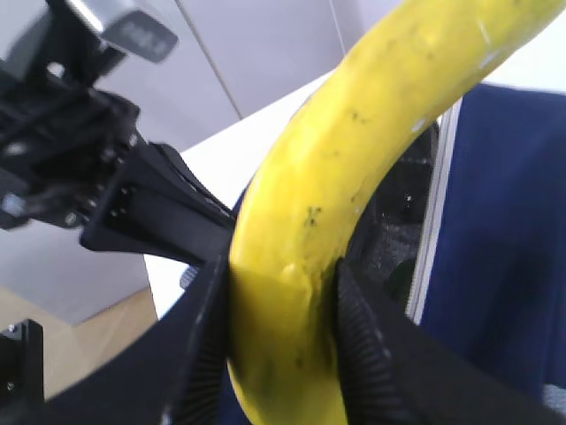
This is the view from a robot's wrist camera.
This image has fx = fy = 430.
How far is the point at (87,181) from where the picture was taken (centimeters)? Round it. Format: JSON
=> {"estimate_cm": 21}
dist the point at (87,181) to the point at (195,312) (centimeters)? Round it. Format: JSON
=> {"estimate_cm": 15}
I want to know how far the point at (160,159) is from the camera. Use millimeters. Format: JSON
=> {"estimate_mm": 229}
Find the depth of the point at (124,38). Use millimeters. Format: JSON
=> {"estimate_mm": 234}
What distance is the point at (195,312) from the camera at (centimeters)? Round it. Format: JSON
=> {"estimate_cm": 9}
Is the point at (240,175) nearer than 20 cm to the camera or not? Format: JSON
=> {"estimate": false}
